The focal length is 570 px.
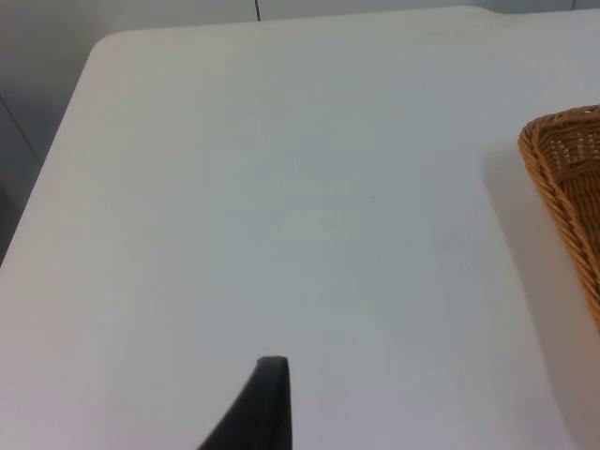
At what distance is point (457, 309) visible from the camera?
45.5cm

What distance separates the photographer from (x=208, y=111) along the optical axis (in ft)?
2.129

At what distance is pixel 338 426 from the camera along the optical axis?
1.321ft

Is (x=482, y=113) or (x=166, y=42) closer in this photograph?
(x=482, y=113)

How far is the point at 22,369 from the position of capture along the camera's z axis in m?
0.452

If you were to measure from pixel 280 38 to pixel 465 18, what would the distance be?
9.19 inches

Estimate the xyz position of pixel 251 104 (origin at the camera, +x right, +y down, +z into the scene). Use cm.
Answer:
(-5.9, -14.8, 65.0)

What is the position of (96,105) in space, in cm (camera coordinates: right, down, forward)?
(-24.1, -15.1, 67.3)

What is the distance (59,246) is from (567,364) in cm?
43.9

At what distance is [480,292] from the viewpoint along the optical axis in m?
0.464

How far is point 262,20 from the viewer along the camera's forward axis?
768mm

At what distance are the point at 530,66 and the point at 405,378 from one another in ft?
1.365

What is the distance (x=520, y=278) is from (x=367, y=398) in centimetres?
16.3

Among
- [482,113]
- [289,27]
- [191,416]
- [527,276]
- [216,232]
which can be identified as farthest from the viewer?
[289,27]

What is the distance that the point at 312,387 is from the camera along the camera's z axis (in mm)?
423

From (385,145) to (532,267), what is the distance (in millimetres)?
193

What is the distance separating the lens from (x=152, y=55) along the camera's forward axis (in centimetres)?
73.3

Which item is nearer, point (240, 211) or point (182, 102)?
point (240, 211)

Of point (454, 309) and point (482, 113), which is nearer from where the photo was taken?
point (454, 309)

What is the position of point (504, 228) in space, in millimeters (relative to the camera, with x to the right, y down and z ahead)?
(176, -6, 505)

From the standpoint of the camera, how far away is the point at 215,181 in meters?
0.574

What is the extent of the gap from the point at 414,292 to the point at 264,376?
350mm

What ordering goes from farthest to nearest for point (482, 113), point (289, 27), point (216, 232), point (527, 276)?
point (289, 27), point (482, 113), point (216, 232), point (527, 276)
